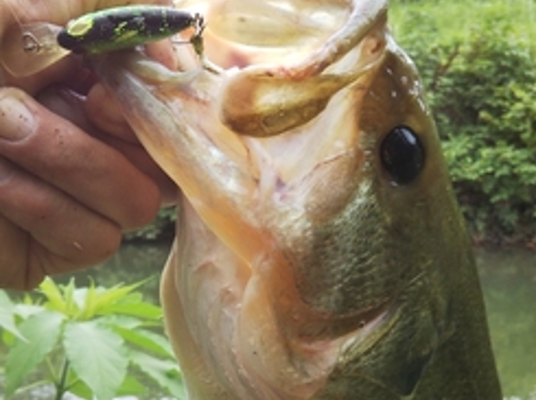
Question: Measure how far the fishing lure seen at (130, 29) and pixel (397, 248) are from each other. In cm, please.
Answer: Around 12.4 centimetres.

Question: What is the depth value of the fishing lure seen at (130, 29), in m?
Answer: Looks like 0.460 metres.

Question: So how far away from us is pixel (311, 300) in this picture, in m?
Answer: I'd estimate 0.500 metres.

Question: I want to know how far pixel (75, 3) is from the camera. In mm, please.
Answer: About 514 millimetres.

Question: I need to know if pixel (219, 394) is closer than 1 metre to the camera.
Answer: Yes

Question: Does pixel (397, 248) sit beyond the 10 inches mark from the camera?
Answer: Yes

